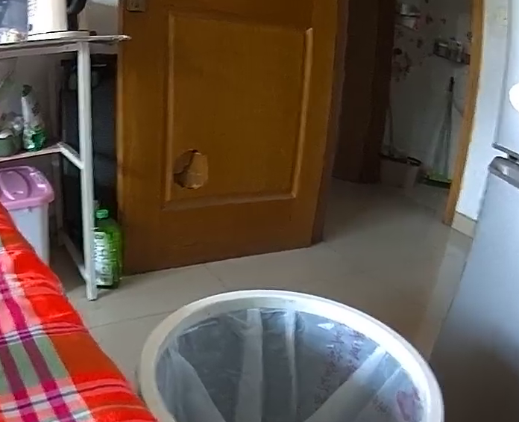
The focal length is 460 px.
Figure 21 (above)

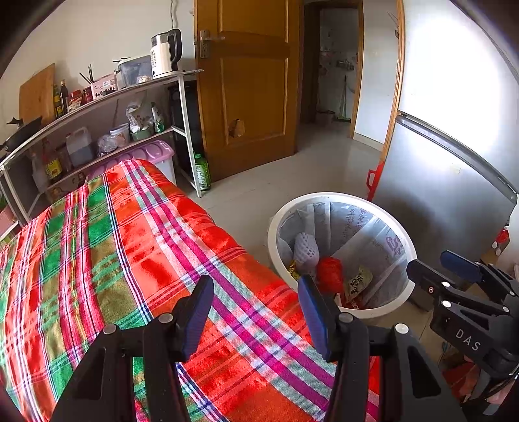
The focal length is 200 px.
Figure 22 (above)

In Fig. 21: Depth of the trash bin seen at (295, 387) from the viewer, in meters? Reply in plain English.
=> Roughly 0.46 m.
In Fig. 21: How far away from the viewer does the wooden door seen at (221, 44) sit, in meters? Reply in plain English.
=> 1.33 m or so.
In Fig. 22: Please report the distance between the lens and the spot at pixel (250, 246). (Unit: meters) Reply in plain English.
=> It's roughly 0.91 m from the lens.
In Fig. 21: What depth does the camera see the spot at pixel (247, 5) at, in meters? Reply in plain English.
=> Depth: 1.33 m.
